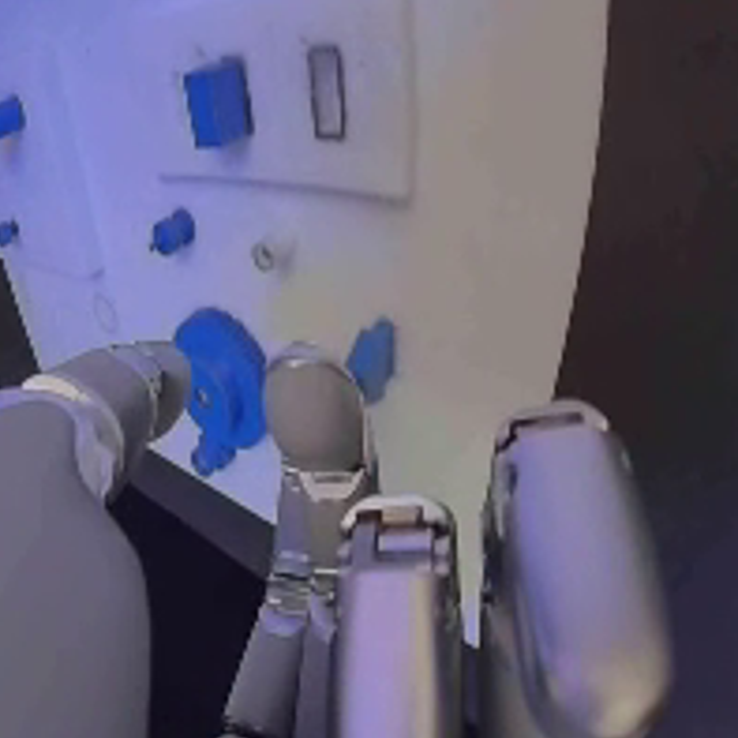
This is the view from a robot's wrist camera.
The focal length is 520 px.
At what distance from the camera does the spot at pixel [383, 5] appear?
14.3 cm
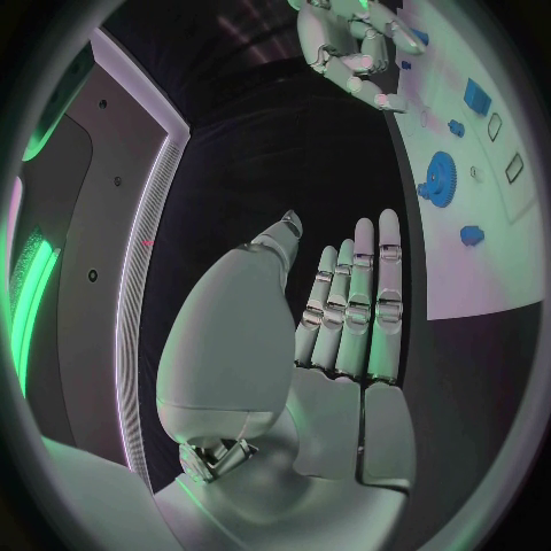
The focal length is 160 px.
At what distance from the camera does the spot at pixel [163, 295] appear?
90.3 cm
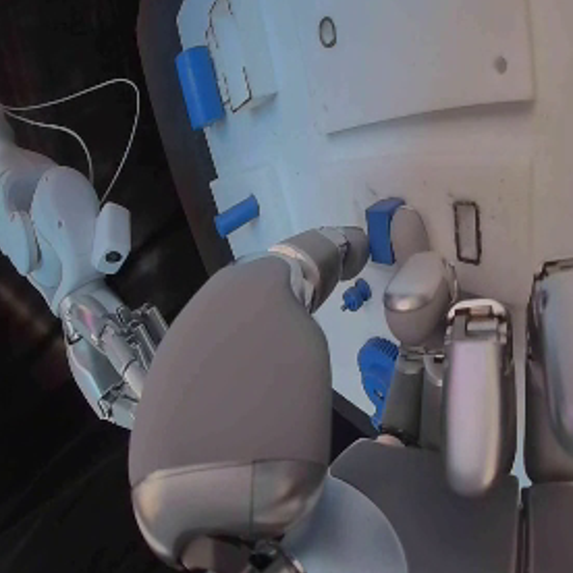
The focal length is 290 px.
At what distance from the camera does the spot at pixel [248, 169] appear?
26.0 cm
